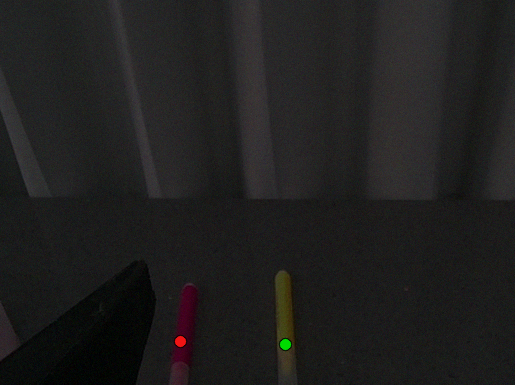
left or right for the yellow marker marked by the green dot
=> Pretty sure it's left.
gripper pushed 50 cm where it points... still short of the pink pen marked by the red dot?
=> no
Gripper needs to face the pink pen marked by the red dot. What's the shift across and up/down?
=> 12.1 cm to the left and 28.1 cm down.
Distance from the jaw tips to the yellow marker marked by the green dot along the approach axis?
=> 22.3 cm ahead.
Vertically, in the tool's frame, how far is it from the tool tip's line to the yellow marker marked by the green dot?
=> Approximately 28.3 cm down.
